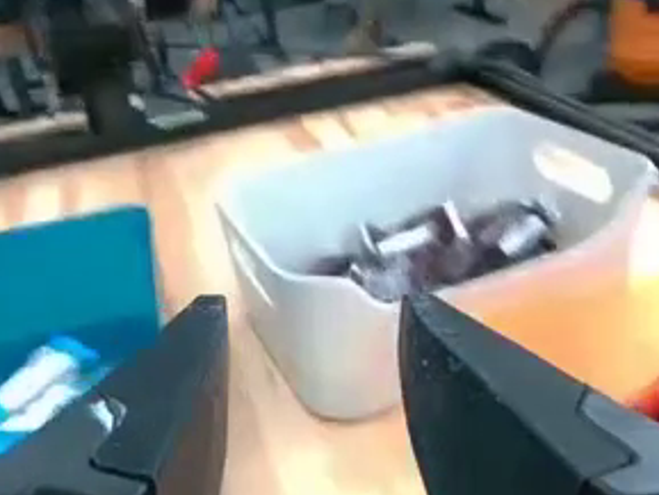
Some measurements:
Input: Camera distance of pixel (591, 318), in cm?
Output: 31.0 cm from the camera.
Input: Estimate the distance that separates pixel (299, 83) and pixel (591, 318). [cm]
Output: Around 51.5 cm.
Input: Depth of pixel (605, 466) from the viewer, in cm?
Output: The depth is 6.4 cm.
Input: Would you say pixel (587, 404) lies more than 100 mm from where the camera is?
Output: no
